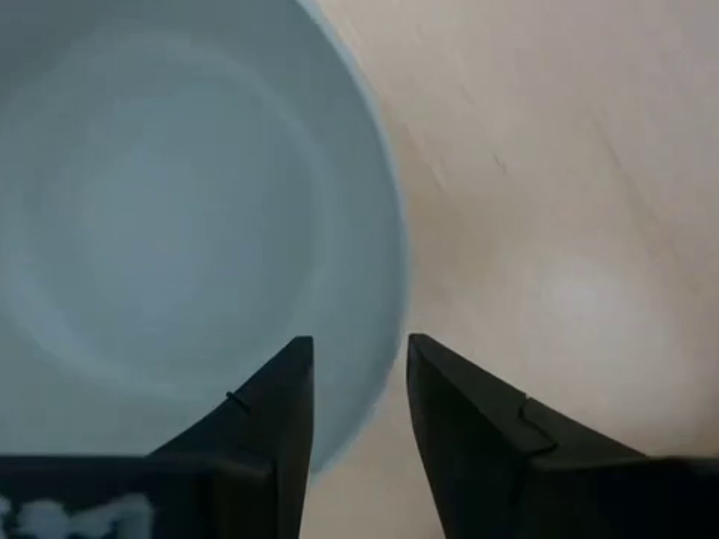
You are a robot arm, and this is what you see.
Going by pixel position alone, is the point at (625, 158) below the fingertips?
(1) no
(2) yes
(1) no
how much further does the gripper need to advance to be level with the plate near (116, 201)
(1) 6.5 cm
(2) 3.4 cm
(1) 6.5 cm
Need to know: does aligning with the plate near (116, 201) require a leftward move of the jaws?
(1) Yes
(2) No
(1) Yes
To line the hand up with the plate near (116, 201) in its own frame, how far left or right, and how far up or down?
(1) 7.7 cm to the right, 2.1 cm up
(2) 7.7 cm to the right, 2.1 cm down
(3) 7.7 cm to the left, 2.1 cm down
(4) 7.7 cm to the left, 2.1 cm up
(4) 7.7 cm to the left, 2.1 cm up
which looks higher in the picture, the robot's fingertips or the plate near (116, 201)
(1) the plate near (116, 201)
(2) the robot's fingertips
(1) the plate near (116, 201)
